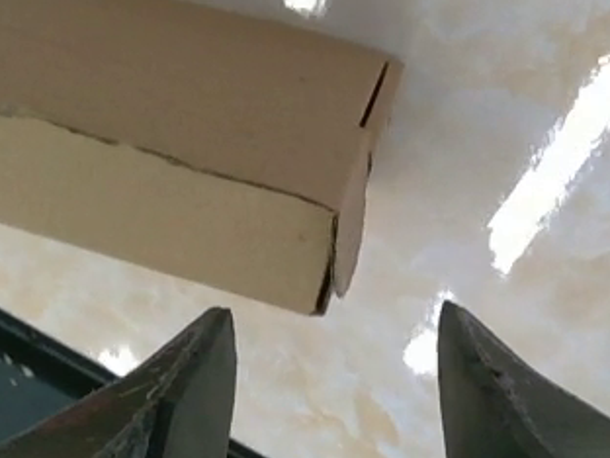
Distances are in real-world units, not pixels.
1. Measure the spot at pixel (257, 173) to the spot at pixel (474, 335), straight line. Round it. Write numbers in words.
eight centimetres
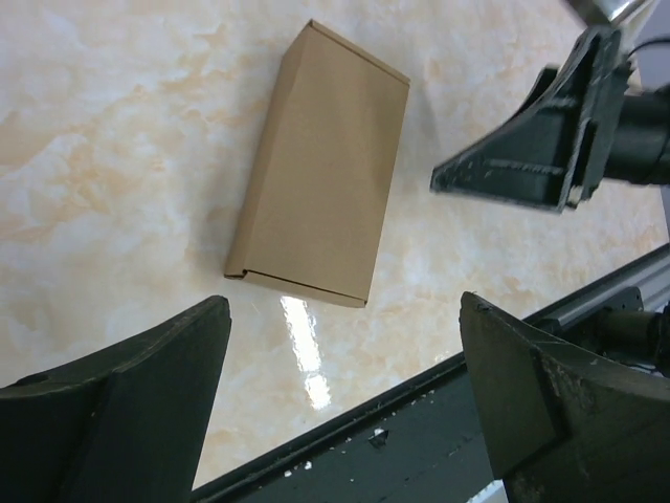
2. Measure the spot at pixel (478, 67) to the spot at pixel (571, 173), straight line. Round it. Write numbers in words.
twenty-five centimetres
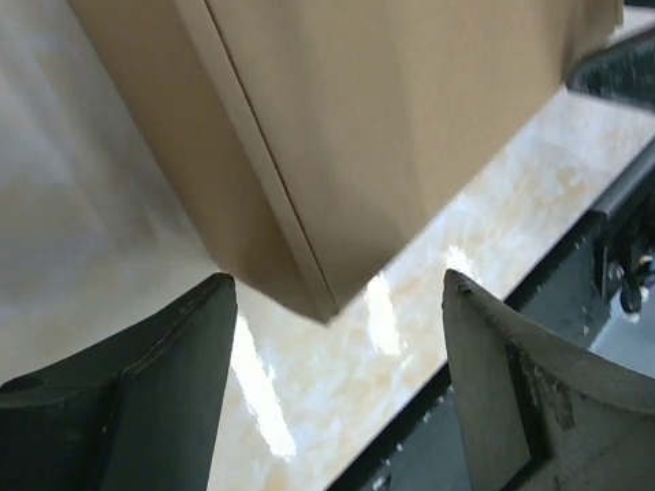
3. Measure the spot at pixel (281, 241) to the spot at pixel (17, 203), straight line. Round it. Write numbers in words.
six centimetres
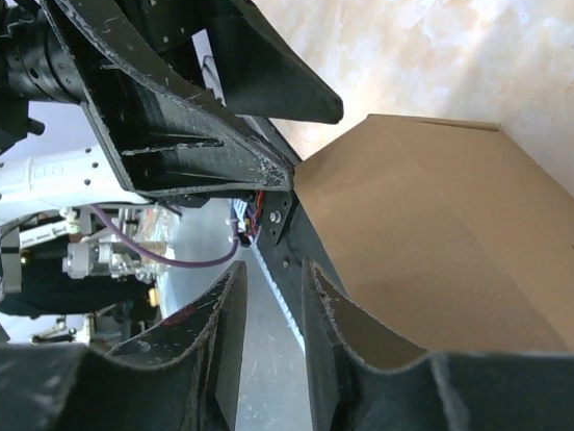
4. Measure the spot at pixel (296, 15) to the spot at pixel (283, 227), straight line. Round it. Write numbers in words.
twenty-three centimetres
